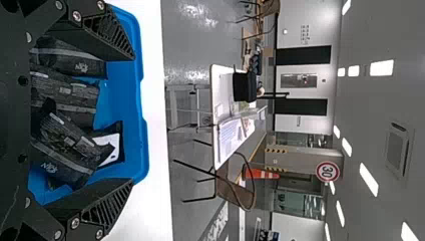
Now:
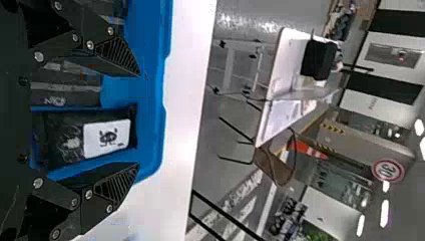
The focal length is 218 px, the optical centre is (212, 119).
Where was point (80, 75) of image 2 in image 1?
[83, 98]
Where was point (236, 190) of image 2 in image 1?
[207, 233]
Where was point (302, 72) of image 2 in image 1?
[235, 99]
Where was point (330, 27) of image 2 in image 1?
[246, 66]
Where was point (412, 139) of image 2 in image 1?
[335, 142]
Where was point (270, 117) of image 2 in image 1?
[220, 141]
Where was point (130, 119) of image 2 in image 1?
[119, 133]
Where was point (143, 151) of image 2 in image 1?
[131, 162]
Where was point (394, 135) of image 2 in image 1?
[323, 143]
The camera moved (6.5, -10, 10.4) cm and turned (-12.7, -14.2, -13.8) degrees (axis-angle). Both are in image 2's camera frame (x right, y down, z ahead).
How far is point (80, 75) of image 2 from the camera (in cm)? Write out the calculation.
Match in image 1: (83, 98)
Lens distortion: small
With the camera's turn undone = (83, 98) rotated by (12.7, 14.2, 13.8) degrees = (156, 29)
Disparity in x = 156 - 80 = 76 px
Pixels from centre = 156 - 212 = -56 px
Depth = (focal length * move right - pixels from centre * move ahead) / disparity = (218 * 6.5 - (-56) * 10.4) / 76 = (1417 - (-582.4)) / 76 = 1999.4 / 76 = 26.3 cm
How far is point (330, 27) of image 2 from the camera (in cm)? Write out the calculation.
Match in image 1: (246, 66)
Lens distortion: small
With the camera's turn undone = (246, 66) rotated by (12.7, 14.2, 13.8) degrees = (331, 23)
Disparity in y = 23 - 27 = -4 px, too small to triangulate
Estimated depth: about 405.9 cm
